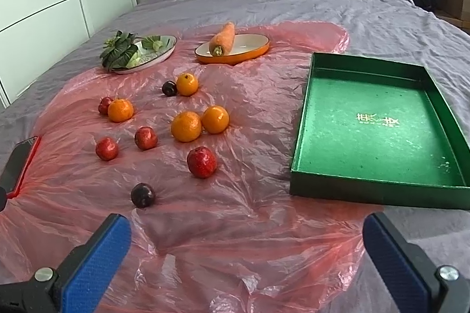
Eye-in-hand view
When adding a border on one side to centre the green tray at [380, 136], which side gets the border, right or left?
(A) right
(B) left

A

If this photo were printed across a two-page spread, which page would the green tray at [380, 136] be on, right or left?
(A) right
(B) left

A

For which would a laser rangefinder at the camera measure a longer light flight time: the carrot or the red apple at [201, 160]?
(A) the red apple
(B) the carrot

B

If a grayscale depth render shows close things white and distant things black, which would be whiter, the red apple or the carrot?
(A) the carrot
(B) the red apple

B

